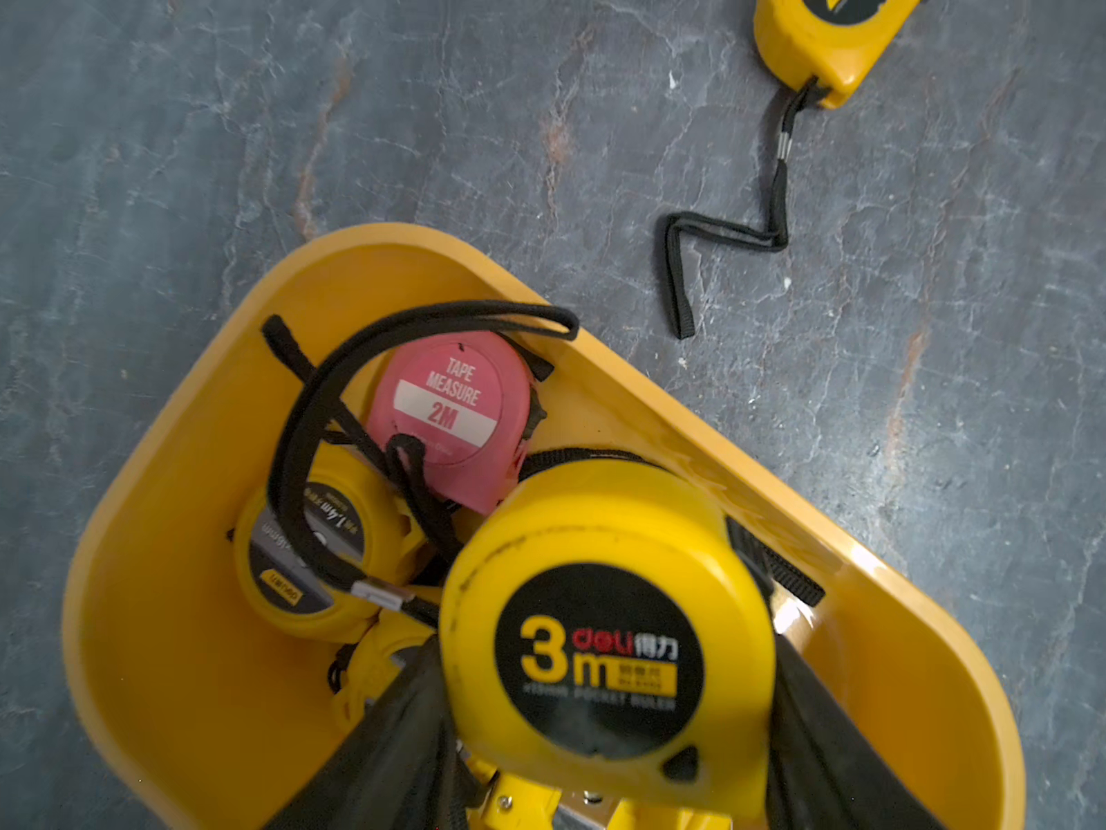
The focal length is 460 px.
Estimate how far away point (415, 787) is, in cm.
7.1
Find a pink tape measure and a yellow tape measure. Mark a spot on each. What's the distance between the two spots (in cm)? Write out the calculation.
Pink tape measure: pixel (457, 395), depth ≈ 16.4 cm
Yellow tape measure: pixel (826, 39), depth ≈ 16.9 cm
Gap in the image plane ≈ 18.0 cm
Depth gap = 16.9 - 16.4 = 0.5 cm
Total distance = √(gap in the image plane² + depth gap²) = √(18.0² + 0.5²) = 18.0 cm
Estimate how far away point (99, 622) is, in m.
0.13
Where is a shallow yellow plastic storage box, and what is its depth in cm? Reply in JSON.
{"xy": [200, 693], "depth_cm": 14.1}
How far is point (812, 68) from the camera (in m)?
0.17
